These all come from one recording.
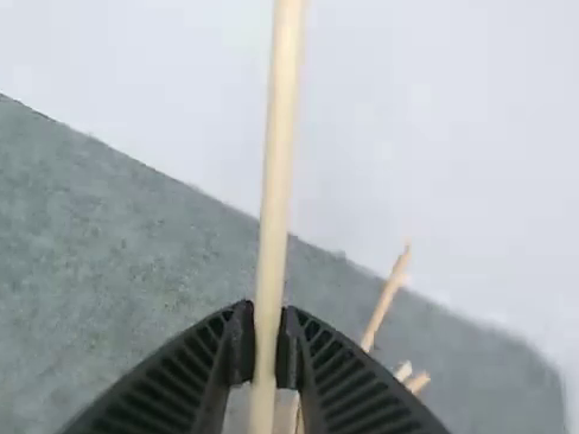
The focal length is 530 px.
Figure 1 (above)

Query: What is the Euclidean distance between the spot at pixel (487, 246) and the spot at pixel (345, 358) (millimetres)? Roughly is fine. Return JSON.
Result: {"result_mm": 539}
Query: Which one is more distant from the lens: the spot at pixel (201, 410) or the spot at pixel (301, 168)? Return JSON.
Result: {"result": "spot at pixel (301, 168)"}
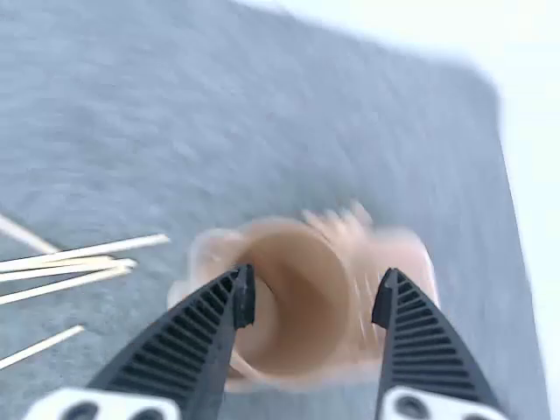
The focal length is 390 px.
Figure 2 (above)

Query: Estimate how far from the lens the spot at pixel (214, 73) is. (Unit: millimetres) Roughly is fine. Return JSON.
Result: {"result_mm": 430}
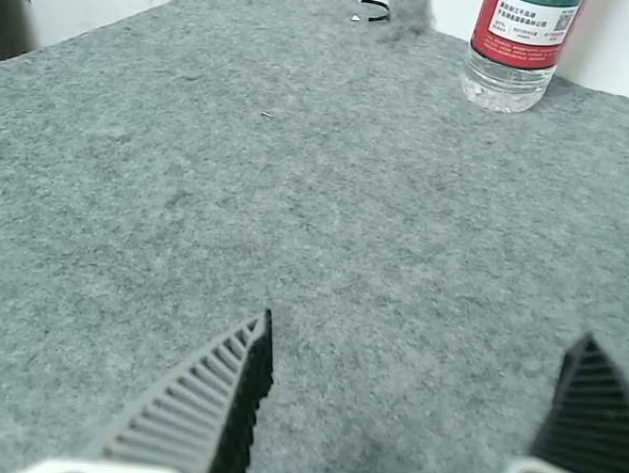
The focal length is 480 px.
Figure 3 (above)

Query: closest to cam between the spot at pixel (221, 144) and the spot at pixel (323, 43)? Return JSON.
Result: {"result": "spot at pixel (221, 144)"}
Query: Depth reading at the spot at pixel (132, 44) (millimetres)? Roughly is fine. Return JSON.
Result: {"result_mm": 380}
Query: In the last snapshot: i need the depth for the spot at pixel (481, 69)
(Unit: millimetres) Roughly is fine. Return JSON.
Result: {"result_mm": 344}
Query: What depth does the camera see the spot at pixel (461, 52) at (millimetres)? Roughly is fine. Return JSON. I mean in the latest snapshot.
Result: {"result_mm": 408}
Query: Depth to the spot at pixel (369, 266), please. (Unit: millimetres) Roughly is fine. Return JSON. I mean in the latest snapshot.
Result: {"result_mm": 246}
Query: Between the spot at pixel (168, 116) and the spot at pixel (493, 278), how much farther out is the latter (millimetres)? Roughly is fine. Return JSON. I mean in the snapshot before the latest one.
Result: {"result_mm": 81}
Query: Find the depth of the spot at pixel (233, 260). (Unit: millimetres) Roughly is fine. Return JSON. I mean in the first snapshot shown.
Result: {"result_mm": 544}
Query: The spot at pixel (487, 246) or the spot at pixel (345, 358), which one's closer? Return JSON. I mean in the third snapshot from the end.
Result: {"result": "spot at pixel (345, 358)"}
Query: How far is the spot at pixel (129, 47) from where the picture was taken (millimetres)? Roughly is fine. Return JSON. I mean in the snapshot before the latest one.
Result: {"result_mm": 406}
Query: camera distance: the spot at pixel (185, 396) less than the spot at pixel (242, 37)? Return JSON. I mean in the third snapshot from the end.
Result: {"result": true}
